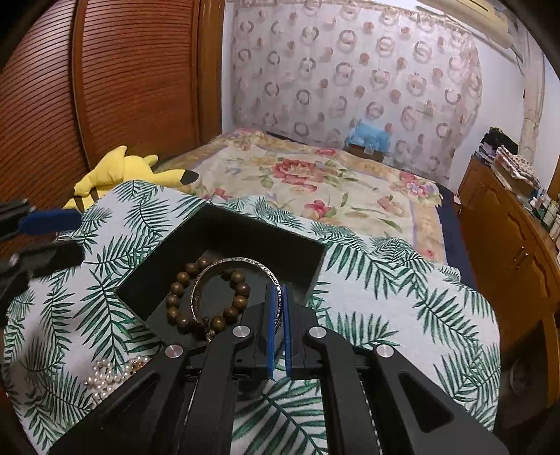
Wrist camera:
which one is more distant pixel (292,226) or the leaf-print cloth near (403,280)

Pixel (292,226)

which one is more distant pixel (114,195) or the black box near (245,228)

Pixel (114,195)

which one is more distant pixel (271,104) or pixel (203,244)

Pixel (271,104)

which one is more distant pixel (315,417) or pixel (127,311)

Pixel (127,311)

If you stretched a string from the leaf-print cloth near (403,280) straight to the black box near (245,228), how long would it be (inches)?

7.3 in

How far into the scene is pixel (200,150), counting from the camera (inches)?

41.3 in

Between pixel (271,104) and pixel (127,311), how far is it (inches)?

82.4 in

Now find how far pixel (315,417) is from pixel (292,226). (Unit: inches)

22.6 in

